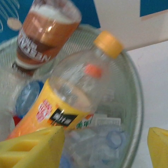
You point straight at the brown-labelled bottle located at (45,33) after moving 0.07 metres to the left and 0.05 metres up.
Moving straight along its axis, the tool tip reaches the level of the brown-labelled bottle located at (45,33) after 0.10 metres.
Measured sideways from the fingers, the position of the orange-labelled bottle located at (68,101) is 0.04 metres to the left.
